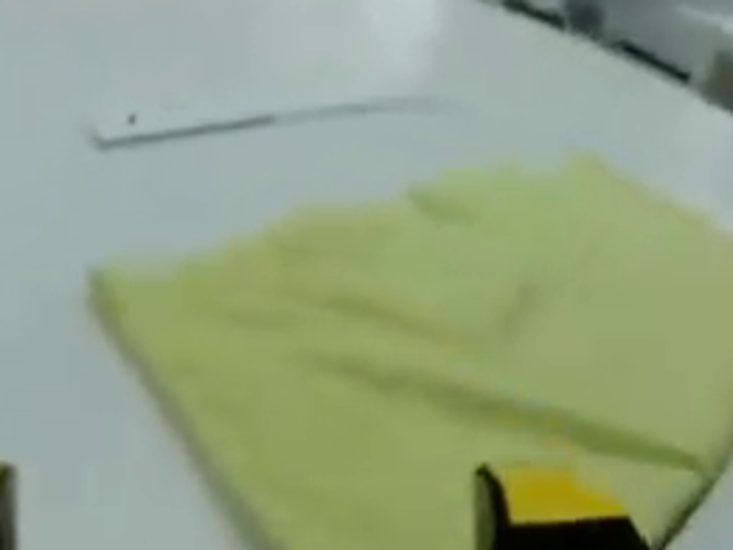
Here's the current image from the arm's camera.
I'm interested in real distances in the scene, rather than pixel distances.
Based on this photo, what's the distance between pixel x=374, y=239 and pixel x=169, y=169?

~12.6 centimeters

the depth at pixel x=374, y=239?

28.5 centimeters from the camera.

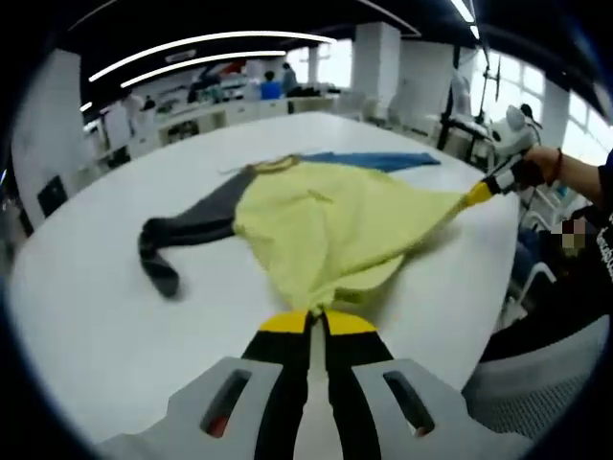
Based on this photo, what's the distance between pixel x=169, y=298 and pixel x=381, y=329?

~24.5 centimeters

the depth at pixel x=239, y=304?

19.7 centimeters from the camera.

